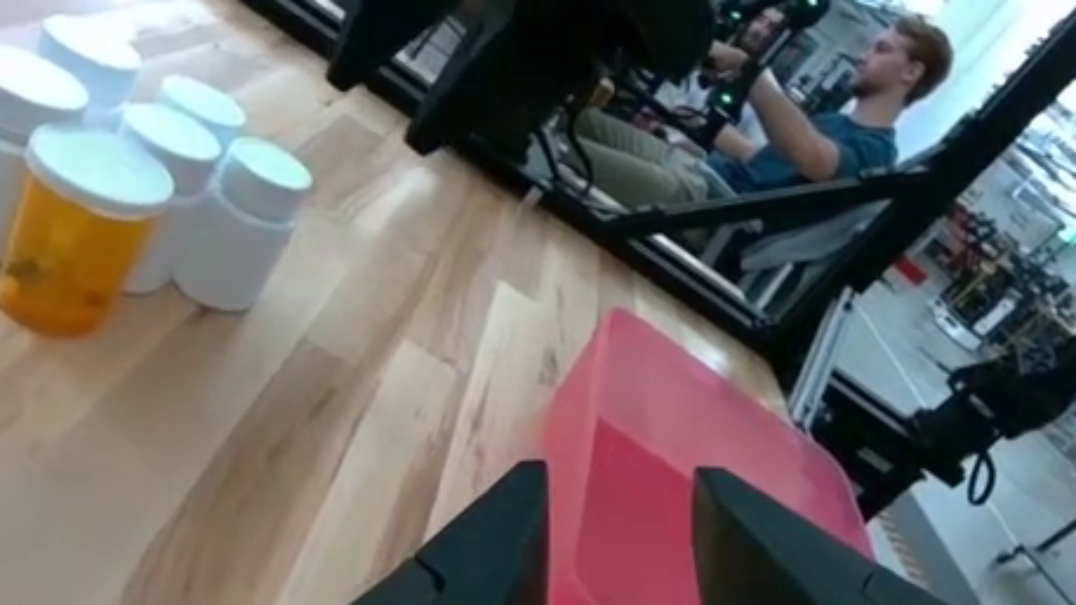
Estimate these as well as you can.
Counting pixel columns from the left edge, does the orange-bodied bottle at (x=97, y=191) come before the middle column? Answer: Yes
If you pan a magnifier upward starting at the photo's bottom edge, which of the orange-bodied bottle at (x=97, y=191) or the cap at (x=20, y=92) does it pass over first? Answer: The orange-bodied bottle
